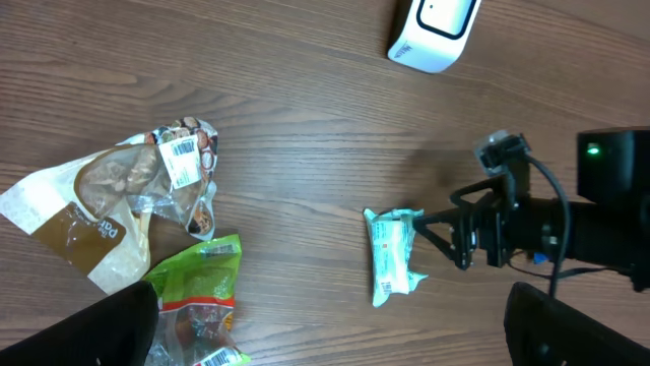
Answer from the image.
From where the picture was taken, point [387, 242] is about 0.452 meters away.
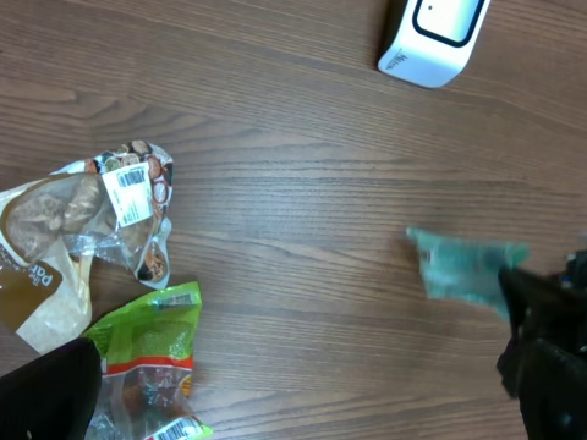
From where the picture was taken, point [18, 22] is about 0.386 meters away.
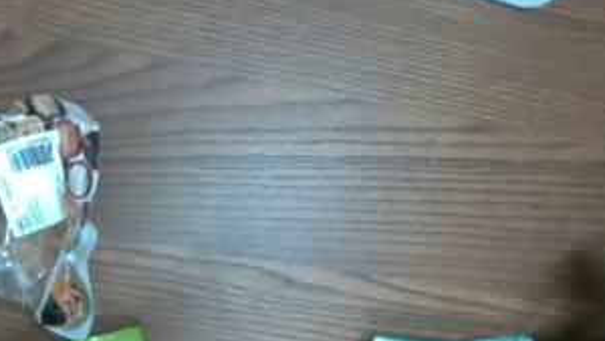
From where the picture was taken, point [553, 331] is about 0.480 meters away.
